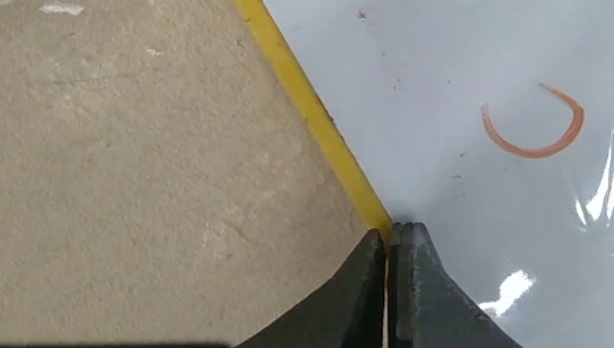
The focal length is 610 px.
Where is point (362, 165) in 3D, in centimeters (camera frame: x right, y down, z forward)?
(1.4, -0.2, 15.1)

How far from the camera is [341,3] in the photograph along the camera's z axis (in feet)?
0.466

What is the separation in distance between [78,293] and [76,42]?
64 millimetres

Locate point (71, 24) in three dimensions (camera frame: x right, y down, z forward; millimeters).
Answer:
(-55, -36, 155)

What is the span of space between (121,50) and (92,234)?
0.155 ft

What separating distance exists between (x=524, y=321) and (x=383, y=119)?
6.6 centimetres

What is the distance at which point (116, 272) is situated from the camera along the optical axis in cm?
16.8

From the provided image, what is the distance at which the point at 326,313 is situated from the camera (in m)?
0.093

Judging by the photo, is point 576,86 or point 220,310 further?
point 220,310

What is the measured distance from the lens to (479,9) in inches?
5.39

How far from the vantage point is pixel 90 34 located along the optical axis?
0.507ft

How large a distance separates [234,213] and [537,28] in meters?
0.088

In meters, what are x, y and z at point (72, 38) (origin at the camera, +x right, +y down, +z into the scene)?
(-0.054, -0.032, 0.155)

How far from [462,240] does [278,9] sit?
0.073 metres

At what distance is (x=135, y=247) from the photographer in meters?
0.166

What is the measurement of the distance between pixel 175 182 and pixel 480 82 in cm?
8.0

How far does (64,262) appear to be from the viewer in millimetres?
169

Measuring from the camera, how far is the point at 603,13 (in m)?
0.132

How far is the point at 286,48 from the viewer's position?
14.8cm

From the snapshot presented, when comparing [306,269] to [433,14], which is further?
[306,269]

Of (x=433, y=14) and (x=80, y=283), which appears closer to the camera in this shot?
(x=433, y=14)
